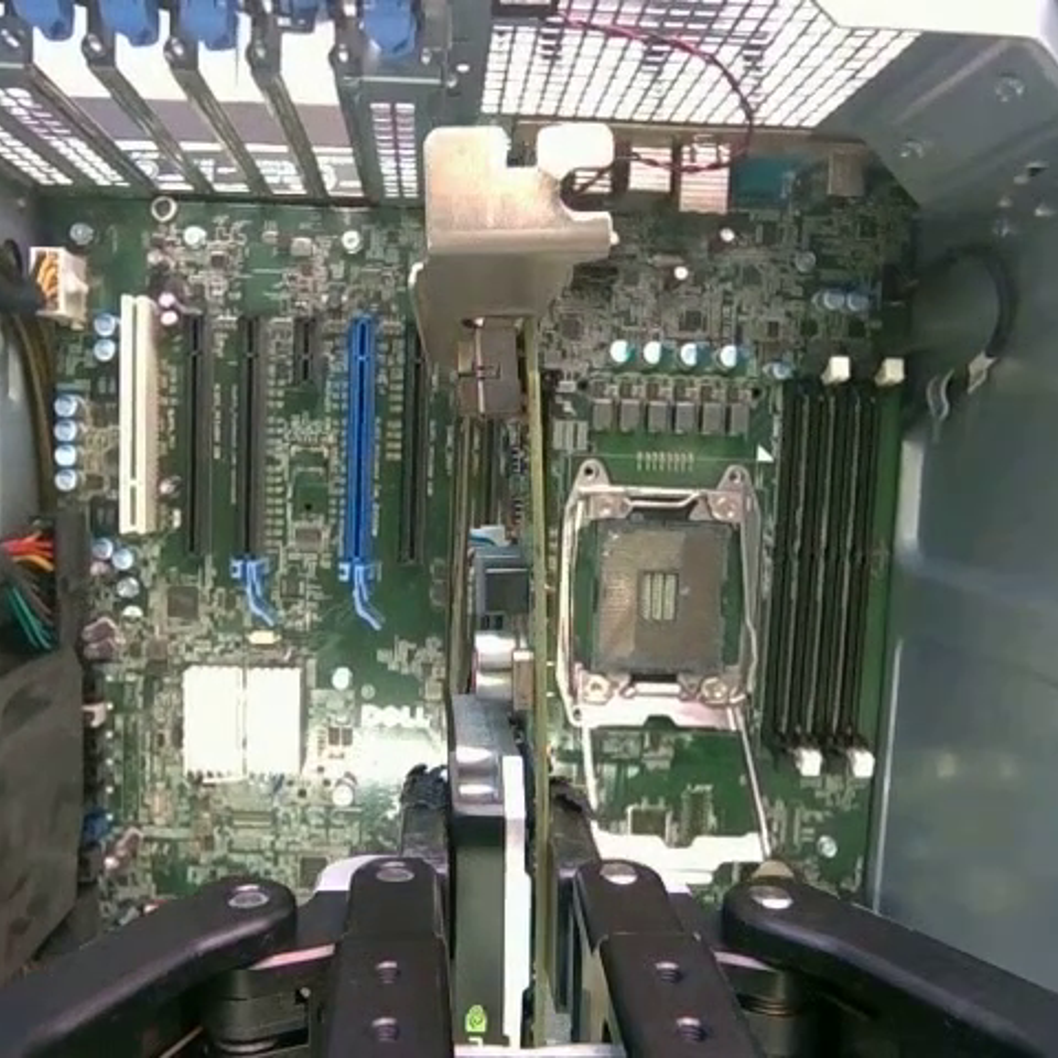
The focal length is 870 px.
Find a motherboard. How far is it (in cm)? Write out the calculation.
Position in the image: (261, 468)
Edges: (93, 557), (888, 524)
Size in pixels = sqrt((888 - 93)^2 + (557 - 524)^2) = 796 px
True size ≈ 30.3 cm
Distance = focal length * true size / size in pixels = 870 * 30.3 / 796 = 33.1 cm
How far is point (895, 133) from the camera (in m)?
0.260
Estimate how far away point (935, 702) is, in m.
0.306
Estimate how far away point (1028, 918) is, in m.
0.251
